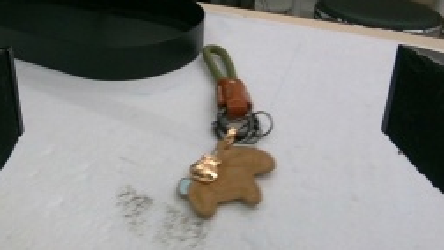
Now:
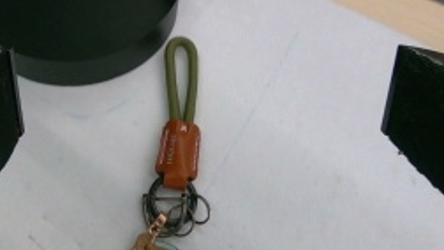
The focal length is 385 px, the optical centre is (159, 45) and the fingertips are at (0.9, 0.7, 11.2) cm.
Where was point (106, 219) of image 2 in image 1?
[184, 142]
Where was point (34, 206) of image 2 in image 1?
[120, 141]
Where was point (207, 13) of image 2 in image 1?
[226, 39]
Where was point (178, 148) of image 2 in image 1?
[233, 90]
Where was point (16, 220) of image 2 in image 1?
[107, 150]
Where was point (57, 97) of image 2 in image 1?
[121, 86]
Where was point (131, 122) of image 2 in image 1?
[187, 93]
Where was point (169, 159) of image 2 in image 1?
[227, 94]
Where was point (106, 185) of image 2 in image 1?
[178, 126]
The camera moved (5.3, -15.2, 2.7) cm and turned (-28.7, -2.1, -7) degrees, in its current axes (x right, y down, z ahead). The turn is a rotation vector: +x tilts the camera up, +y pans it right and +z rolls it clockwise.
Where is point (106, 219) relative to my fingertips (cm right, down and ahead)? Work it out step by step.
Match in image 1: (184, 142)
Lens distortion: small
Corrected for the turn = (184, 142) rotated by (28.7, 2.1, 7) degrees = (198, -51)
Disparity in y = -51 − 219 = -270 px
Pixels from centre = -51 − 45 = -96 px
Depth = (focal length × move down − pixels from centre × move ahead) / disparity = (385 × (-15.2) − (-96) × 2.7) / (-270) = (-5852 − (-259.2)) / (-270) = -5592.8 / (-270) = 20.7 cm
Right of the camera = (x − centre x) × depth / focal length = (106 − 159) × 20.7 / 385 = -2.8 cm
Down from the camera = (y − centre y) × depth / focal length = (219 − 45) × 20.7 / 385 = 9.4 cm
From the fingertips = (right, down, depth) − fingertips = (-2.8, 9.4, 20.7) − (0.9, 0.7, 11.2) = (-3.7, 8.7, 9.5) cm
Between the fingers? no
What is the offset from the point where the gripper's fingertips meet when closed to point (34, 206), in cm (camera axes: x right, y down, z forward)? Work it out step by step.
Match in image 1: (120, 141)
Lens distortion: small
Corrected for the turn = (120, 141) rotated by (28.7, 2.1, 7) degrees = (135, -60)
Disparity in y = -60 − 206 = -266 px
Pixels from centre = -60 − 45 = -105 px
Depth = (focal length × move down − pixels from centre × move ahead) / disparity = (385 × (-15.2) − (-105) × 2.7) / (-266) = (-5852 − (-283.5)) / (-266) = -5568.5 / (-266) = 20.9 cm
Right of the camera ≈ -6.9 cm
Down from the camera ≈ 8.9 cm
From the fingertips = (right, down, depth) − fingertips = (-6.9, 8.9, 20.9) − (0.9, 0.7, 11.2) = (-7.8, 8.2, 9.7) cm
Between the fingers? no
